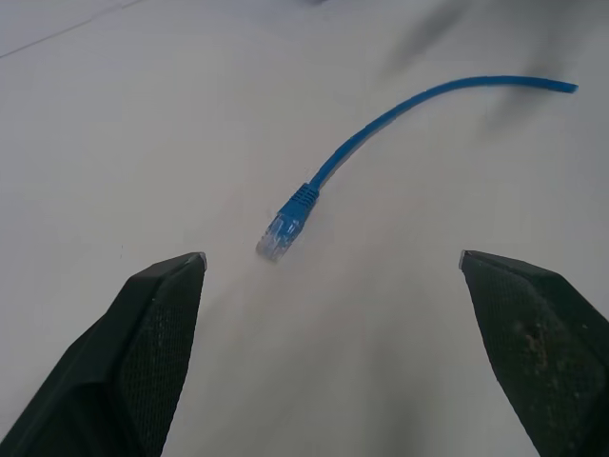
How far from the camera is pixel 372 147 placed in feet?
0.672

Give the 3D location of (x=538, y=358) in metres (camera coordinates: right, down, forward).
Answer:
(0.043, 0.024, 0.069)

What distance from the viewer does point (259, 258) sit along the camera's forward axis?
168 millimetres

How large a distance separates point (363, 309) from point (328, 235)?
4.1 cm

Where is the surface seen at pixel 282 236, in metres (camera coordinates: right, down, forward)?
(-0.011, 0.003, 0.174)

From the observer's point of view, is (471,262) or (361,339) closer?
(471,262)

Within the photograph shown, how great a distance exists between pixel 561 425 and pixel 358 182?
0.142 metres

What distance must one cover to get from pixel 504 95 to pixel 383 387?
194mm

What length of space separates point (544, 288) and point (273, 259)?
11.4 cm

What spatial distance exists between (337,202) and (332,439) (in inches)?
4.13

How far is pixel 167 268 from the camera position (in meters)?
0.082

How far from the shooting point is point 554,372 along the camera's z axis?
65mm

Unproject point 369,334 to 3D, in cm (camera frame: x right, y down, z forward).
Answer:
(2.4, 3.8, 13.9)

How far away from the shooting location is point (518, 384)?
75 millimetres

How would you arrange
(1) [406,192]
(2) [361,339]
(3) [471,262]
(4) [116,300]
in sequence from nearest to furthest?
(4) [116,300]
(3) [471,262]
(2) [361,339]
(1) [406,192]

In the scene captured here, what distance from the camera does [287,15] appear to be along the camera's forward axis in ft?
0.902

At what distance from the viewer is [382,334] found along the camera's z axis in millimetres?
137

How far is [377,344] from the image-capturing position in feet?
0.445

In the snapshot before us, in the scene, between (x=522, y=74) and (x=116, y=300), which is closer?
(x=116, y=300)

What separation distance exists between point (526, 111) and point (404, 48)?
90mm

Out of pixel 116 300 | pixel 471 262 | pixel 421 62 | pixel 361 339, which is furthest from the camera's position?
pixel 421 62

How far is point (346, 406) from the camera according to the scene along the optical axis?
123 millimetres
